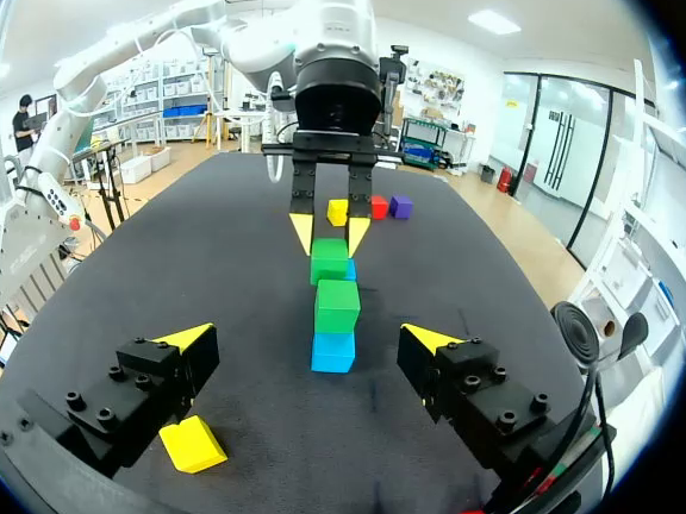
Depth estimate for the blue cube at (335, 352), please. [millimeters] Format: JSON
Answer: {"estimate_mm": 176}
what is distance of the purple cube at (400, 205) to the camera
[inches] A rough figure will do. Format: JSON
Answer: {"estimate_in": 17}
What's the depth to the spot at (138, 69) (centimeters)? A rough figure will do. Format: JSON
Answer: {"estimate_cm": 252}
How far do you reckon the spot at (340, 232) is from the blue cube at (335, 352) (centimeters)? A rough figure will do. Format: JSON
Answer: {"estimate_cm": 22}
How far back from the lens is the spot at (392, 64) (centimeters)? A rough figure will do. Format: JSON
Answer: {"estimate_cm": 189}
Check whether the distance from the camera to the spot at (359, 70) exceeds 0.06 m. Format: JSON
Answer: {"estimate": true}
